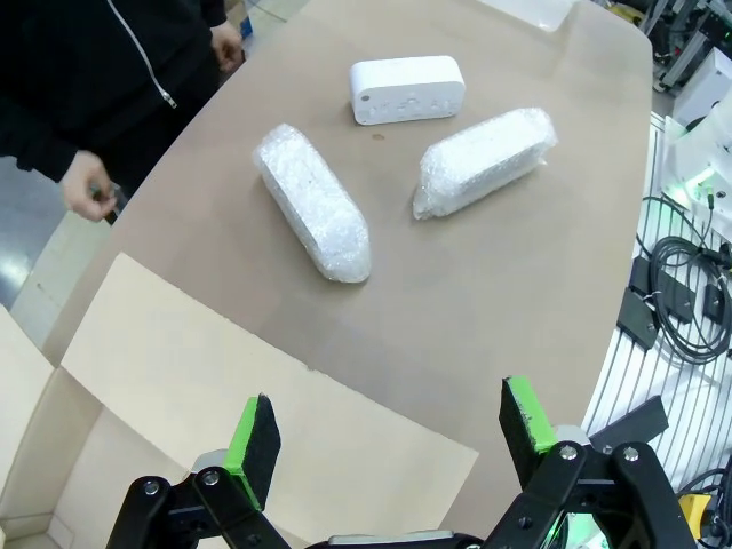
**Question:** Am I right that the spot at pixel (582, 491) is closer to the camera than the spot at pixel (475, 500), or not?
A. Yes B. No
**Answer:** A

**Question:** Between the spot at pixel (562, 232) and the spot at pixel (438, 453), what's closest to the camera?
A. the spot at pixel (562, 232) B. the spot at pixel (438, 453)
**Answer:** B

**Question:** How far away from the viewer does the spot at pixel (248, 18) sit?
A. 5381 millimetres B. 3042 millimetres C. 1720 millimetres D. 9519 millimetres
**Answer:** C

